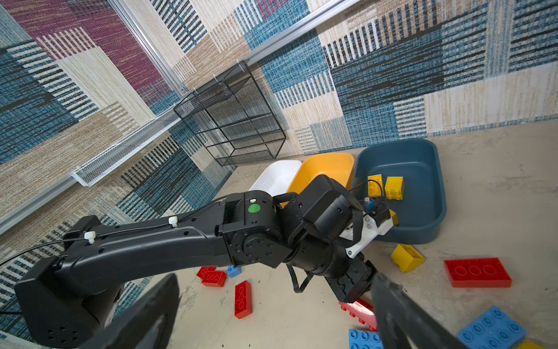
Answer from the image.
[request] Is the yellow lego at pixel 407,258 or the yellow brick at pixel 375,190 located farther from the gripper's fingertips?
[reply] The yellow brick
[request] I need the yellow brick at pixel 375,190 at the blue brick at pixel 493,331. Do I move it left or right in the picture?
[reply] Right
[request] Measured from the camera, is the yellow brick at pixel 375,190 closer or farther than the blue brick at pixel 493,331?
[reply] Farther
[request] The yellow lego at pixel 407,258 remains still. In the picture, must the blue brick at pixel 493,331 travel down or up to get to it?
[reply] Up
